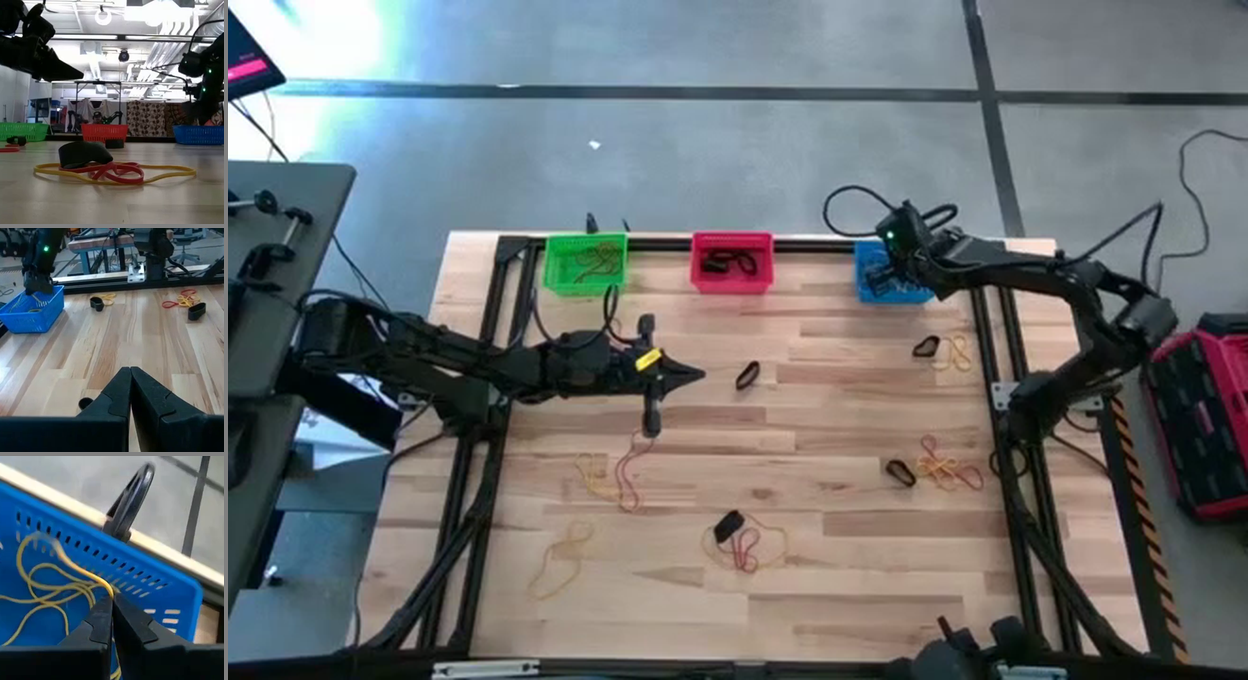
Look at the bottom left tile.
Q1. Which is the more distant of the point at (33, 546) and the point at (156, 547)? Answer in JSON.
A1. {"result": "point at (156, 547)"}

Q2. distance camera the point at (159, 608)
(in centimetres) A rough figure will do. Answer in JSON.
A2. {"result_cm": 17}

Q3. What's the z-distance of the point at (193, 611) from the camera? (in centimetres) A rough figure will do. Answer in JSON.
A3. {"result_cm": 14}

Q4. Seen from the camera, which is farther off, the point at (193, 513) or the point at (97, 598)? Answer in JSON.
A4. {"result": "point at (193, 513)"}

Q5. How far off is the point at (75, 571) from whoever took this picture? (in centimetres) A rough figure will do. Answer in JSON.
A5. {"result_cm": 17}

